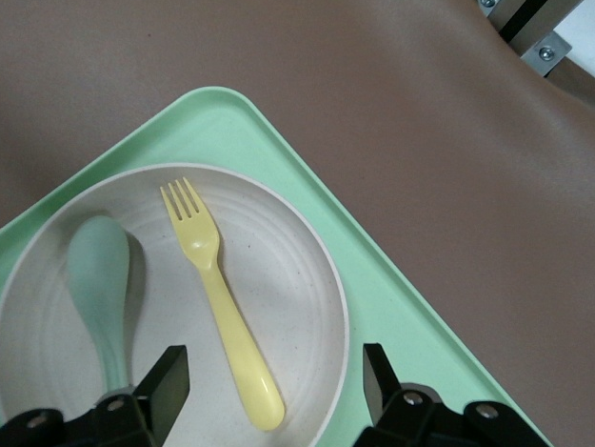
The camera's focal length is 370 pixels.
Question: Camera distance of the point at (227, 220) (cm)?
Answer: Somewhere near 24.1 cm.

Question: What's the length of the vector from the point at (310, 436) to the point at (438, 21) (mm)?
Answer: Straight line: 292 mm.

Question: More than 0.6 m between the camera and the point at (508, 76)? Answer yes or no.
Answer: No.

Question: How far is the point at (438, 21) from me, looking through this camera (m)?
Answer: Roughly 0.270 m from the viewpoint.

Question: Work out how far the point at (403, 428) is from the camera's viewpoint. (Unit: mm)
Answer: The point at (403, 428) sits about 96 mm away.

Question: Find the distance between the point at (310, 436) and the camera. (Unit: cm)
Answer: Close to 20.2 cm.

